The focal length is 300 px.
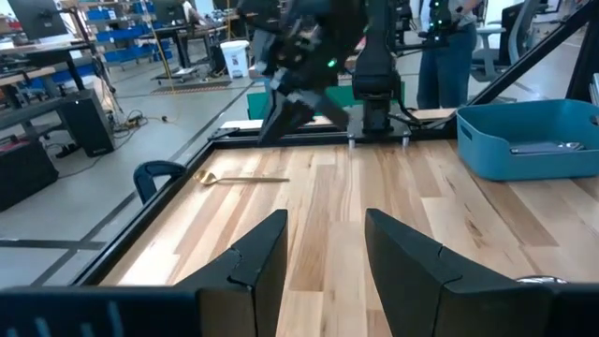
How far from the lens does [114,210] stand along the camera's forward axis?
7.038 ft

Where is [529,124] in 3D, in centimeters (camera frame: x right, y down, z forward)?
(40.1, -8.3, 52.8)

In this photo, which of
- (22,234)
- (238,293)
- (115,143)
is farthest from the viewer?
(115,143)

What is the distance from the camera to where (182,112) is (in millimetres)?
4041

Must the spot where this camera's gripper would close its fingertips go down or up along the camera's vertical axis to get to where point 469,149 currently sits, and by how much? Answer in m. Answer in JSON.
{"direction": "up", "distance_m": 0.054}

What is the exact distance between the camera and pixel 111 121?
3.618 meters

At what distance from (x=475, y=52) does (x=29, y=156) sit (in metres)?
3.853

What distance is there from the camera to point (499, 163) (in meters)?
0.439

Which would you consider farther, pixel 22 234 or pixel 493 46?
pixel 493 46

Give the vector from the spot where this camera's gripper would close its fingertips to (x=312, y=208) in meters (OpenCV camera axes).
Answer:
(0.006, 0.037, 0.348)

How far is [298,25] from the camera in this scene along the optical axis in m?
0.329

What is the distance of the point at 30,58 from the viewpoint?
121.99 inches

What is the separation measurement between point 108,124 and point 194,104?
4.414 feet

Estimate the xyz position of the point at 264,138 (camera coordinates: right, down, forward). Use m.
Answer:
(-0.051, -0.045, 0.416)

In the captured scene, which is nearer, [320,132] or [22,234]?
[320,132]

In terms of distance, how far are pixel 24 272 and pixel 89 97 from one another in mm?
1909

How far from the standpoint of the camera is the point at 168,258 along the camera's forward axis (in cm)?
39.3

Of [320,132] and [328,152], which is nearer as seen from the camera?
[328,152]

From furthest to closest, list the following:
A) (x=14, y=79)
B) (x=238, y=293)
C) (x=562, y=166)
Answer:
(x=14, y=79), (x=562, y=166), (x=238, y=293)

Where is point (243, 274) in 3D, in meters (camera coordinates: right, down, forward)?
(-0.012, 0.021, 0.061)

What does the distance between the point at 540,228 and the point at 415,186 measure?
0.165 metres

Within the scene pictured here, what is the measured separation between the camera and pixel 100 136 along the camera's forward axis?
310.1 centimetres

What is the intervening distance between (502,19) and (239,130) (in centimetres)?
266.4

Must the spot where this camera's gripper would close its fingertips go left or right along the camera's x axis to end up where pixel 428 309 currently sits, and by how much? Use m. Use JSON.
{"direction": "right", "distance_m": 0.017}

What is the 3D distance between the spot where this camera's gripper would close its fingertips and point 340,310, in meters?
0.229

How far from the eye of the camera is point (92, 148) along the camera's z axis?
311.7 centimetres

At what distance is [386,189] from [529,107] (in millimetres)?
298
